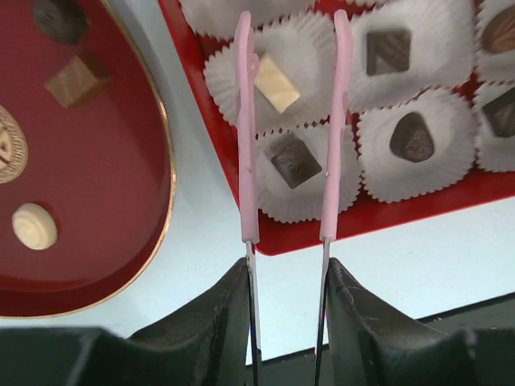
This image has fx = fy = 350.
Before I do anything, I need to know how wide the dark square at pixel (x=292, y=160) is. Answer in a sentence.
I'd put it at 1.0in.
Please tell me how long the brown rectangular chocolate at pixel (x=77, y=83) is. Tell me briefly.
Around 1.5in long.
Can you see whether the red plate at pixel (x=100, y=169) or the brown rectangular chocolate at pixel (x=77, y=83) is farther from the camera? Answer in a sentence.
The red plate, it's more distant.
Can you tell how far the dark square at pixel (x=292, y=160) is from the camera? Answer in a sentence.
That's 9.8in.
